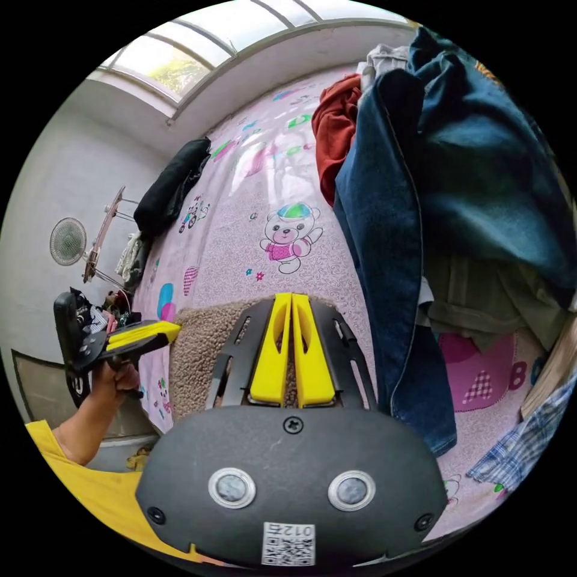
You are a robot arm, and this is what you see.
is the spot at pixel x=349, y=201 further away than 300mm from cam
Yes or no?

no

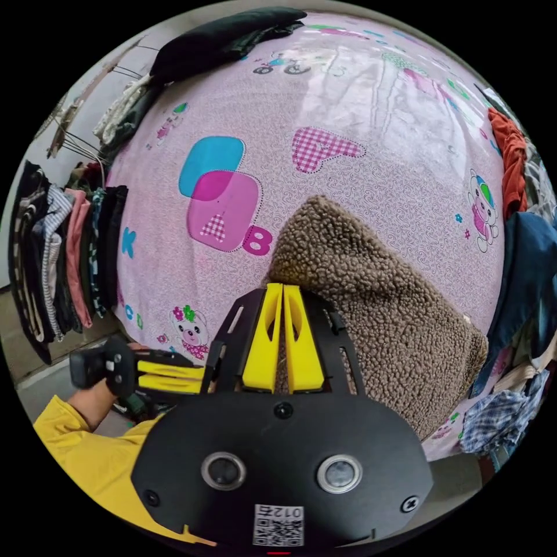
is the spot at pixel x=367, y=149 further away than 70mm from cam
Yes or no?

yes

